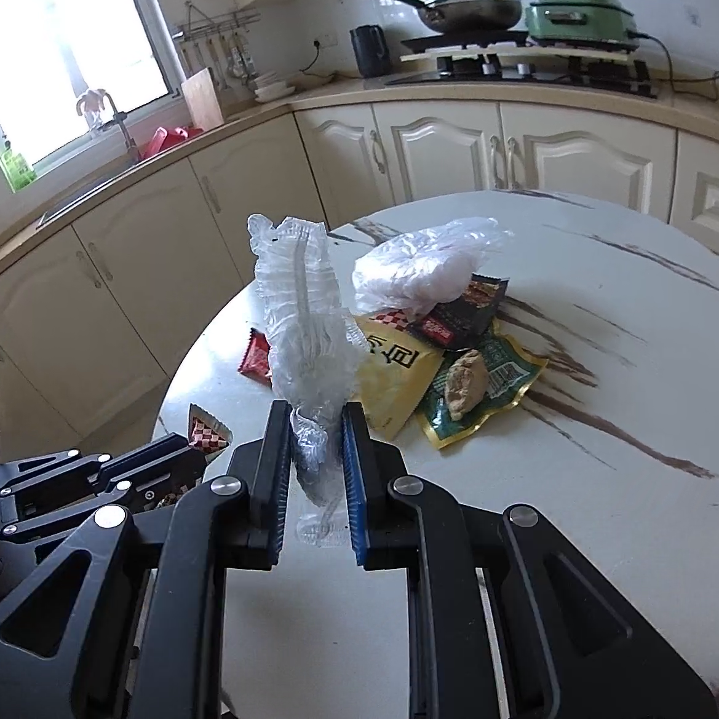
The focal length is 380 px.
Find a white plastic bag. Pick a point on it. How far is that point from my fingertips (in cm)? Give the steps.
Where the fingertips would meet: pixel (315, 420), depth ≈ 12.9 cm
White plastic bag: pixel (317, 345), depth ≈ 12.0 cm
Ahead = object depth - fingertip depth = 12.0 - 12.9 = -0.9 cm
Right of the fingertips ≈ 0.1 cm
Down from the fingertips ≈ -2.7 cm
Straight-line distance = √(ahead² + right² + down²) = √((-0.9)² + 0.1² + (-2.7)²) = 2.8 cm
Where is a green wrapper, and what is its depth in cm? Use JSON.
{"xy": [512, 367], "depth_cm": 22.9}
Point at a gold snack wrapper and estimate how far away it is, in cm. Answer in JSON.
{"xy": [400, 367], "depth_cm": 24.4}
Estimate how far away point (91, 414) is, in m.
1.218
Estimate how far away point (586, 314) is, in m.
0.245
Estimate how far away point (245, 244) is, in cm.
139.2
